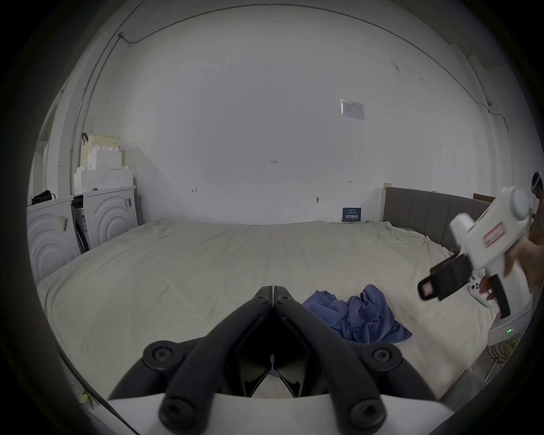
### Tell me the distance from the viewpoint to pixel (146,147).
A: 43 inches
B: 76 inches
A

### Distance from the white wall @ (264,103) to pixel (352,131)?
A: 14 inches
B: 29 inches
B

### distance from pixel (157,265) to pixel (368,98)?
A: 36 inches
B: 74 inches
B

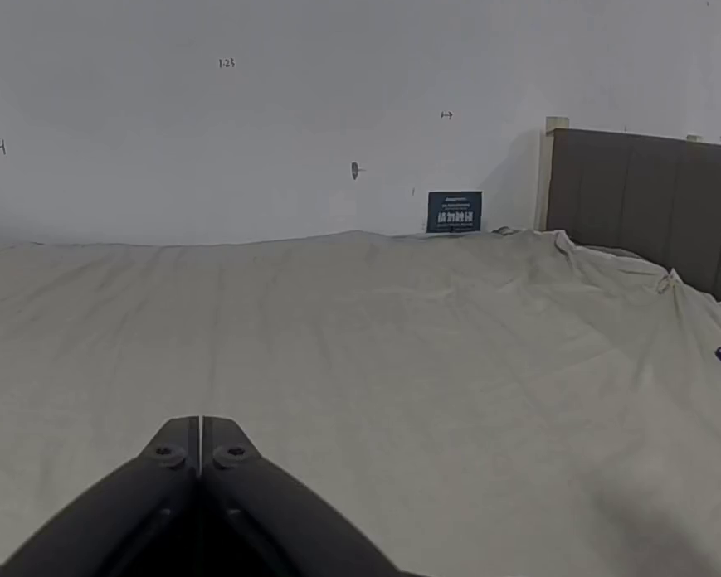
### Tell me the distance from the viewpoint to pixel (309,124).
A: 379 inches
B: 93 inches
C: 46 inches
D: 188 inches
C

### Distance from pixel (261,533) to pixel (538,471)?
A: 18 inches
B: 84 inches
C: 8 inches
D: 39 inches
A

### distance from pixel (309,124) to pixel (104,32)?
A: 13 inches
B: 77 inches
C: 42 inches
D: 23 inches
D

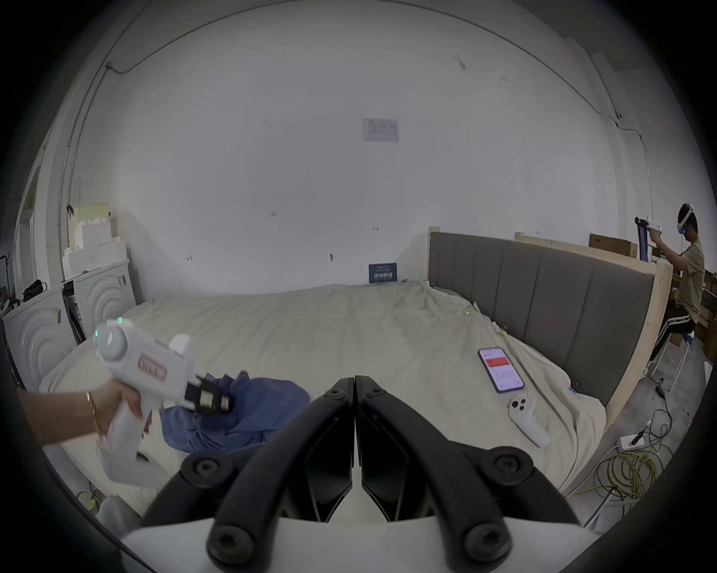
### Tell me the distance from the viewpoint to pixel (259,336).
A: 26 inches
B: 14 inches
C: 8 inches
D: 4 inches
A

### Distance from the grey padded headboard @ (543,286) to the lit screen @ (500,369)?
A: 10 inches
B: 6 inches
A

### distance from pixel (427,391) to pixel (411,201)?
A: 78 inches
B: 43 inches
B

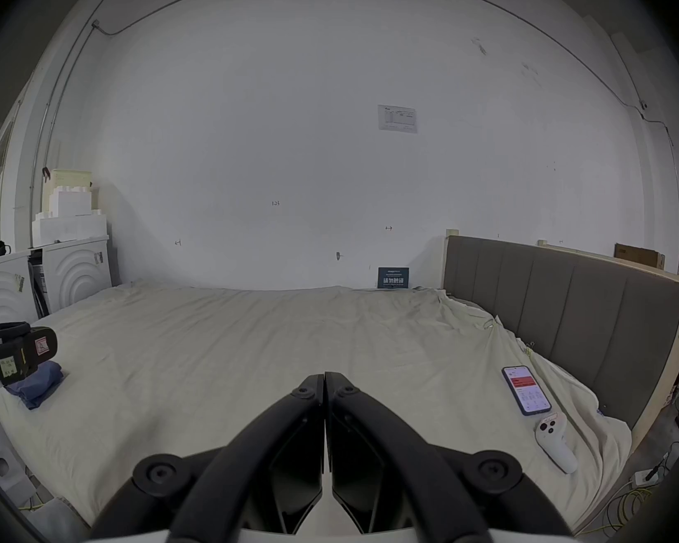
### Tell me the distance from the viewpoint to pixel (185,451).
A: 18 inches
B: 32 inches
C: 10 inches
C

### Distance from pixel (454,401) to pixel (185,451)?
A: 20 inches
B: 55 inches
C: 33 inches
A

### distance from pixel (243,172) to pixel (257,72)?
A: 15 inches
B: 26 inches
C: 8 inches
B

